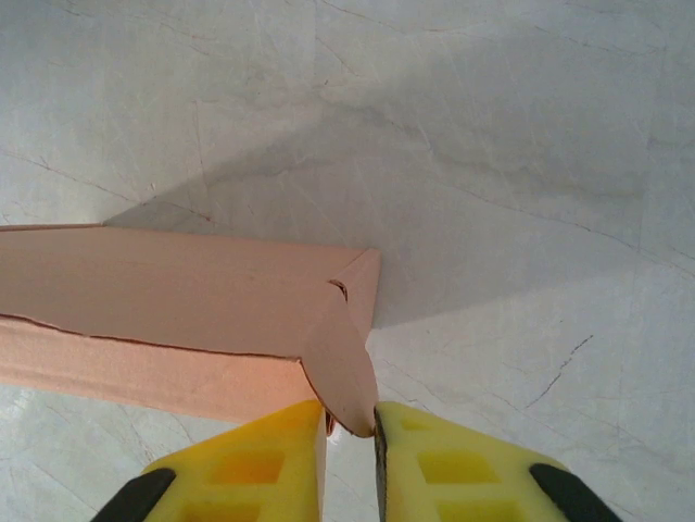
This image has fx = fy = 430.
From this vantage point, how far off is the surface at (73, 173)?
227 mm.
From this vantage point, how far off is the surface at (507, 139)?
190 mm.
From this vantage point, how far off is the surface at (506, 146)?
191 mm.
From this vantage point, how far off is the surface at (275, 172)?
209 mm.
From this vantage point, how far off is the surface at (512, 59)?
186 mm.
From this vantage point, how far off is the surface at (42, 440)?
250 mm.
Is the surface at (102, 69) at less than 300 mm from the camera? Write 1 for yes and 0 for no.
1
